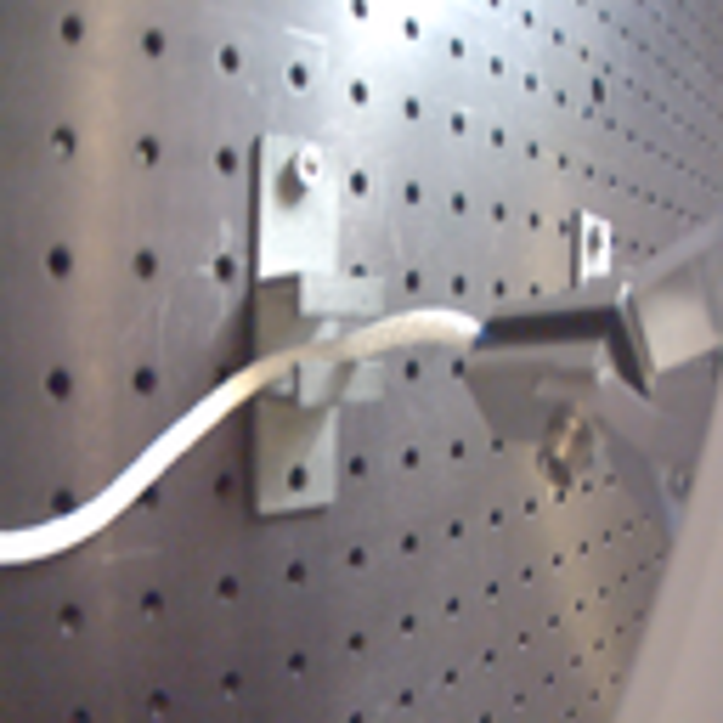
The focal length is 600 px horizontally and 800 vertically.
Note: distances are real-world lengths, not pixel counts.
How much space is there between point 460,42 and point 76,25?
0.149 meters

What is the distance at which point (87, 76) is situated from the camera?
14.2cm

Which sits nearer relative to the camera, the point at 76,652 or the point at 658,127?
the point at 76,652

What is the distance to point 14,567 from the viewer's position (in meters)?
0.134

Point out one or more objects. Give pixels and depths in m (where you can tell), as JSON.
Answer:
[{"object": "cable", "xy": [172, 454]}, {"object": "clip", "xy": [319, 386], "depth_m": 0.158}]

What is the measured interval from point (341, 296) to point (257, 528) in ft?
0.199

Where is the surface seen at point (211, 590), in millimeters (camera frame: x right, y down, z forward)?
(-47, 51, 170)

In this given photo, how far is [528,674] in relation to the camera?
0.268 metres

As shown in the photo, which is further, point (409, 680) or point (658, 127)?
point (658, 127)

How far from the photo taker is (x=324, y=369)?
0.523 ft

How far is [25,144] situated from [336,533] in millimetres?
132

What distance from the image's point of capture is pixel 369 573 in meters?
0.206

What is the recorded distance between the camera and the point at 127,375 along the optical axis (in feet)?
0.503

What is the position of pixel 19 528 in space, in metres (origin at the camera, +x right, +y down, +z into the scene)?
(-0.091, 0.032, 0.136)

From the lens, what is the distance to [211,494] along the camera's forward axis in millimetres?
169

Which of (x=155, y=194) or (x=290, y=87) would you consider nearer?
(x=155, y=194)

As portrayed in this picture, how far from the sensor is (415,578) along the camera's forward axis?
0.720 feet

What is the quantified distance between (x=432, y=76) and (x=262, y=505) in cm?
13.5
